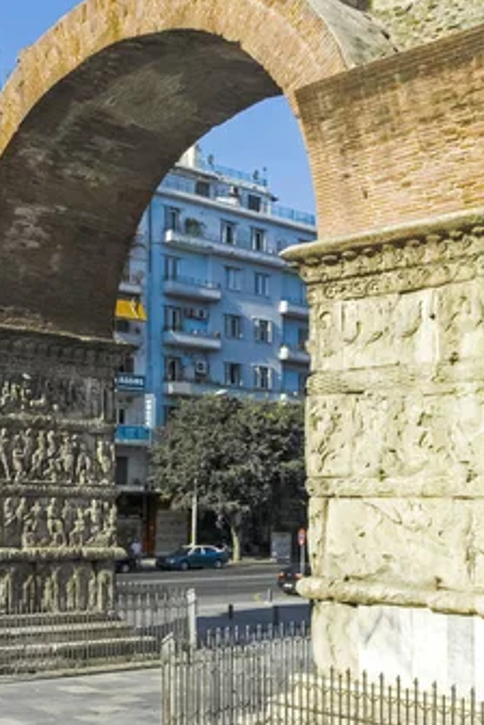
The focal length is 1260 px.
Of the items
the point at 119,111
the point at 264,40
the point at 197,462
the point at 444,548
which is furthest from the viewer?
the point at 197,462

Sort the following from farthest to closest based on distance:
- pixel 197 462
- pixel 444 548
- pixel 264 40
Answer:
pixel 197 462
pixel 264 40
pixel 444 548

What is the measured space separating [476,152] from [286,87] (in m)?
2.02

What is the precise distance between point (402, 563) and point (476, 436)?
1071mm

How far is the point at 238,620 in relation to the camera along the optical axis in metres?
21.8

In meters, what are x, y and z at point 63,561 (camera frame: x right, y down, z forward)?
(-2.10, 2.34, 14.68)

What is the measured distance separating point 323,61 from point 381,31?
951 millimetres

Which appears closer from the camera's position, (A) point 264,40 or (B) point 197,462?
(A) point 264,40

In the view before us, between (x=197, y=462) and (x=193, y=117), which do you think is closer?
(x=193, y=117)

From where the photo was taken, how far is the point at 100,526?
15.1 metres

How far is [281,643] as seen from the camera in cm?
1072

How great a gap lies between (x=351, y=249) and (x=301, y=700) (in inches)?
129

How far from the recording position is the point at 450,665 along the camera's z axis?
27.1ft

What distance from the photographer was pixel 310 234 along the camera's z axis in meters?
55.0

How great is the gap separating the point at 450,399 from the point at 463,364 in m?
0.25

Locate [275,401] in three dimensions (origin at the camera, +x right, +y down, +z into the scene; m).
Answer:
(1.29, 1.51, 48.65)

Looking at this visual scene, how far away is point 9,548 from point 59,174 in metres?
4.25

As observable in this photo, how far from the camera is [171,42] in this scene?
11.7m

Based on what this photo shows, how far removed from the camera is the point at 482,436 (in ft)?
27.1

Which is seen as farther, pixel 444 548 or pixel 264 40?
pixel 264 40

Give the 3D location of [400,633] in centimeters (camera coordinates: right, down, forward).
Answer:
(109, 186, 863)

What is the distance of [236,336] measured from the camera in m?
51.1

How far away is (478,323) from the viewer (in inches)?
329
